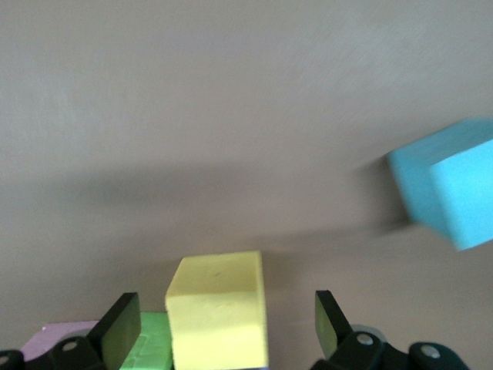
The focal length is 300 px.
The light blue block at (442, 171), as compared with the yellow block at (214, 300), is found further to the right in the image.
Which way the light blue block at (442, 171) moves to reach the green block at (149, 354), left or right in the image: left.
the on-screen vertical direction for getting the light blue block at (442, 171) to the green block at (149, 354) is down
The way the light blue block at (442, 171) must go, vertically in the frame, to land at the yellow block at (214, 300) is down.
